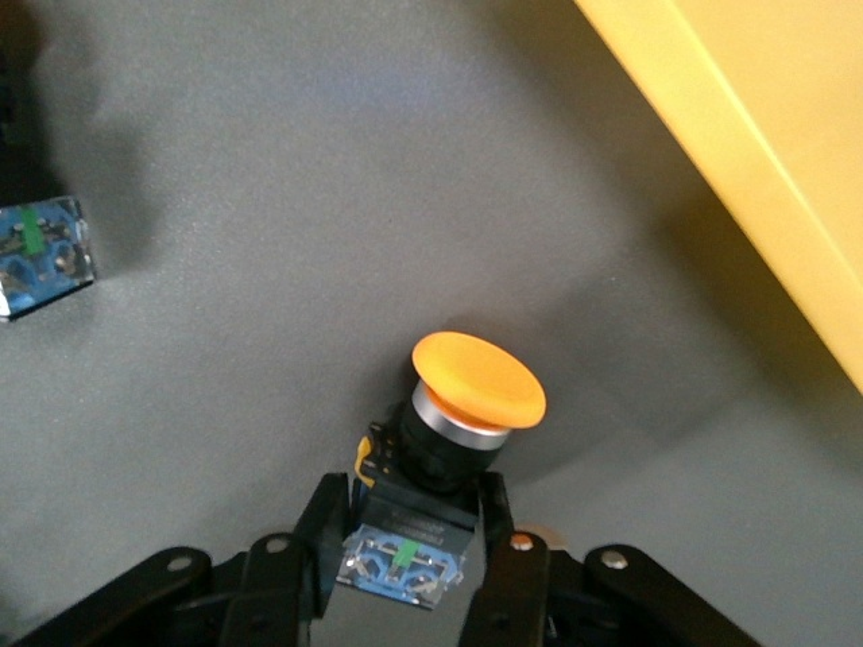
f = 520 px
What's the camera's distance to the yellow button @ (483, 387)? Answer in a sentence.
The yellow button @ (483, 387) appears at a camera distance of 0.137 m.

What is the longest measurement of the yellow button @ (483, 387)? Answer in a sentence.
At full length, the yellow button @ (483, 387) measures close to 0.039 m.

